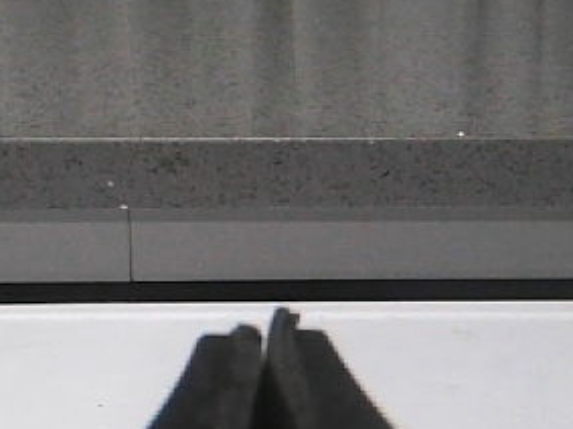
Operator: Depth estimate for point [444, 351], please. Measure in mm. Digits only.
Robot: 509
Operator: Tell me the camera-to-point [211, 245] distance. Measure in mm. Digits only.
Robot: 547
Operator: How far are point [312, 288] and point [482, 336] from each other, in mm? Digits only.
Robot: 98
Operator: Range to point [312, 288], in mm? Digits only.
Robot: 562
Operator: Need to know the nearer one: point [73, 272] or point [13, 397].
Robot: point [13, 397]
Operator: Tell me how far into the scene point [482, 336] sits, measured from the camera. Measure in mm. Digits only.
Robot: 522
